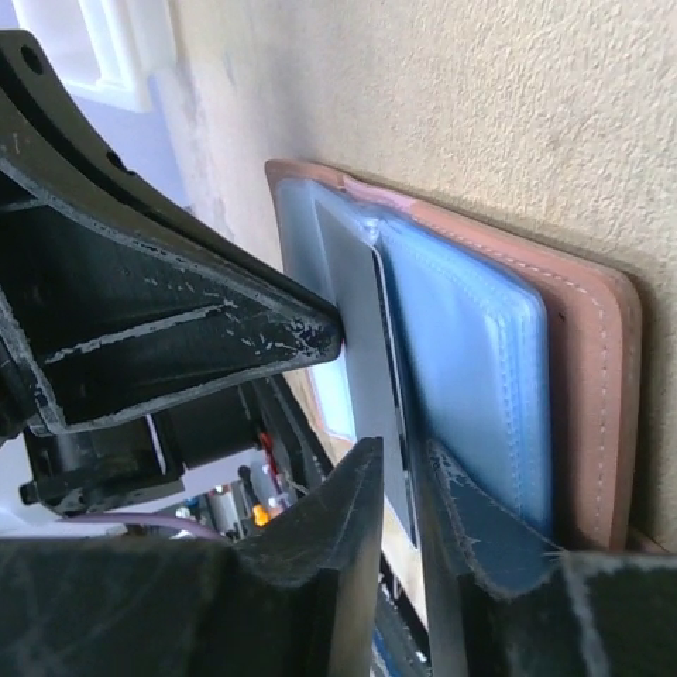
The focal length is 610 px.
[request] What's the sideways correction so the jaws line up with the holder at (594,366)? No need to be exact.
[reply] 3 centimeters to the right.
